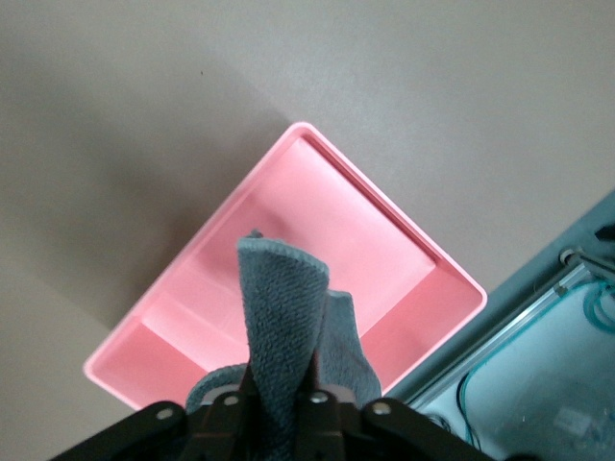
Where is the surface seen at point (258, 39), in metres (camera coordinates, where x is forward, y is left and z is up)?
(0.375, 0.052, 0.195)

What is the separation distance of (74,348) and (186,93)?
34.6 cm

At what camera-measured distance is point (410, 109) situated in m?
0.398

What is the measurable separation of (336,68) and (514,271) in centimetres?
31.8

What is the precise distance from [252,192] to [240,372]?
284 mm

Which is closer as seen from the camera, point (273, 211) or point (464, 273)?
point (464, 273)

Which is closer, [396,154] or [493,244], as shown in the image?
[396,154]

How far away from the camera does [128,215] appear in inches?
16.56

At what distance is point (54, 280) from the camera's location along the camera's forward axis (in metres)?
0.440

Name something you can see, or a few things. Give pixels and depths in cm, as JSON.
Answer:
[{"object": "bin", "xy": [317, 196], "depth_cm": 41.5}, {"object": "dark grey cloth", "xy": [283, 307], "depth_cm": 12.6}]

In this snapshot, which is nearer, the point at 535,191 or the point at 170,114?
the point at 170,114

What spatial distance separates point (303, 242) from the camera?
42.8cm

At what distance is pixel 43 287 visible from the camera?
44.2 centimetres

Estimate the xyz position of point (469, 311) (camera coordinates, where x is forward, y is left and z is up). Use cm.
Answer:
(35.7, -15.4, -7.7)

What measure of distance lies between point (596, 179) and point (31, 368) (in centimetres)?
72.8

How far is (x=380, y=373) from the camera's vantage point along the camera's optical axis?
0.400 meters

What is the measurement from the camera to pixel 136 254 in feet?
1.419

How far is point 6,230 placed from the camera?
0.422 metres
